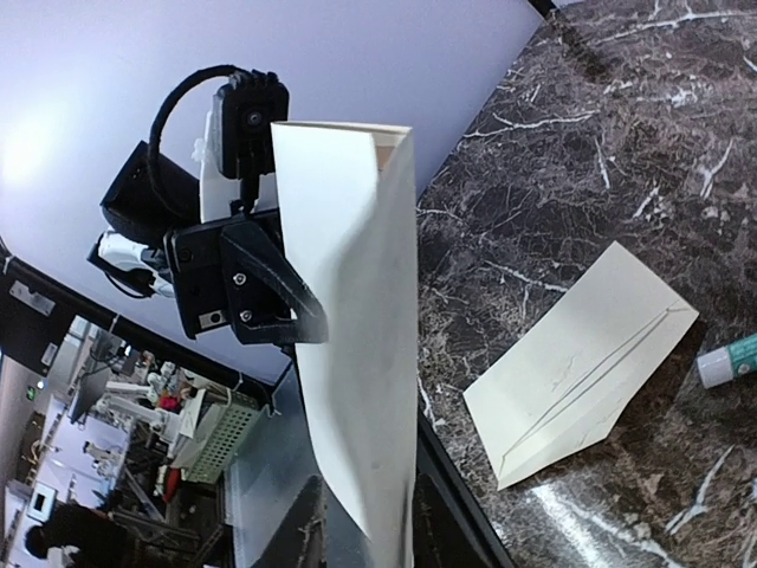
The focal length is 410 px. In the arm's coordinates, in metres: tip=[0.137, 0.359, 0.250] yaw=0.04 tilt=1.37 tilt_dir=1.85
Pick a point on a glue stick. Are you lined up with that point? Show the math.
Glue stick: at (716, 363)
Where the gripper would land if lowered vertically: (641, 524)
Gap right in the image: about 0.093 m
Gap up in the image: about 0.073 m
Image right, in the arm's axes = (cos(yaw), sin(yaw)) = (cos(0.04), sin(0.04)) = (0.999, 0.040)
Image up, in the arm's axes = (-sin(yaw), cos(yaw)) = (-0.040, 0.999)
Move = gap right * image right + gap up * image up = 0.093 * (0.999, 0.040) + 0.073 * (-0.040, 0.999) = (0.090, 0.077) m
New position = tip + move = (0.137, 0.359) + (0.090, 0.077) = (0.227, 0.436) m
Length of the move = sqrt(0.090^2 + 0.077^2) = 0.118 m
Lined up (within 0.02 m)? 0.118 >= 0.02, so no
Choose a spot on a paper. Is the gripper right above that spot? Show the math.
Paper: at (556, 393)
Where the gripper would land if lowered vertically: (641, 524)
Gap right in the image: about -0.036 m
Gap up in the image: about 0.132 m
Image right, in the arm's axes = (cos(yaw), sin(yaw)) = (cos(0.04), sin(0.04)) = (0.999, 0.040)
Image up, in the arm's axes = (-sin(yaw), cos(yaw)) = (-0.040, 0.999)
Move = gap right * image right + gap up * image up = -0.036 * (0.999, 0.040) + 0.132 * (-0.040, 0.999) = (-0.041, 0.130) m
New position = tip + move = (0.137, 0.359) + (-0.041, 0.130) = (0.096, 0.489) m
Length of the move = sqrt((-0.041)^2 + 0.130^2) = 0.136 m
Lined up (within 0.02 m)? 0.136 >= 0.02, so no
